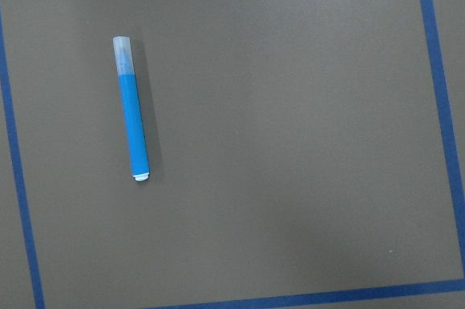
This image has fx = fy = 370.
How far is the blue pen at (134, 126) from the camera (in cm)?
34.0
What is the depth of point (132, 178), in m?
0.349
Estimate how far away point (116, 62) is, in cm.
34.3
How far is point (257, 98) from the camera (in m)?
0.333
